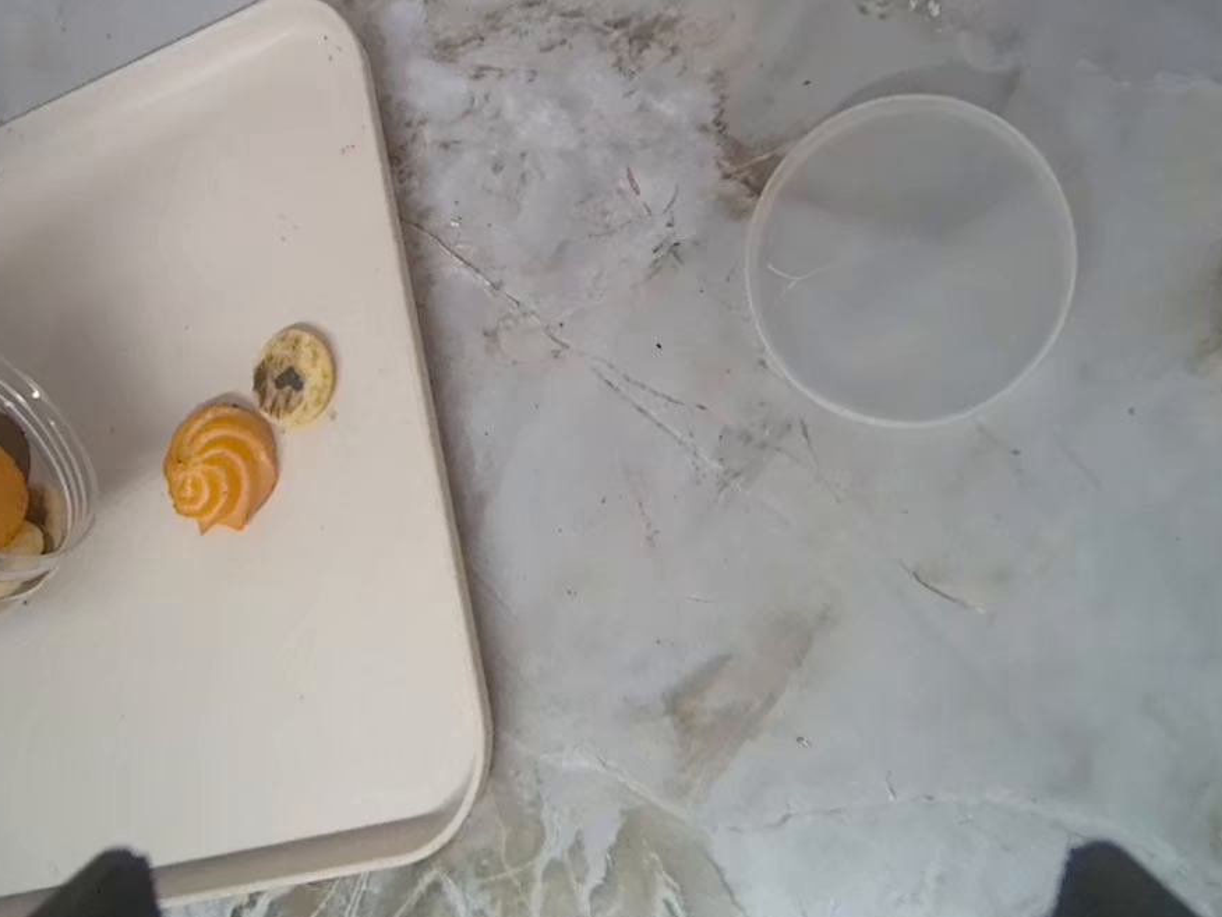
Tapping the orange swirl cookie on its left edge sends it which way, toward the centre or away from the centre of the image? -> toward the centre
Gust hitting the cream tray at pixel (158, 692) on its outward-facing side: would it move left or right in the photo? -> right
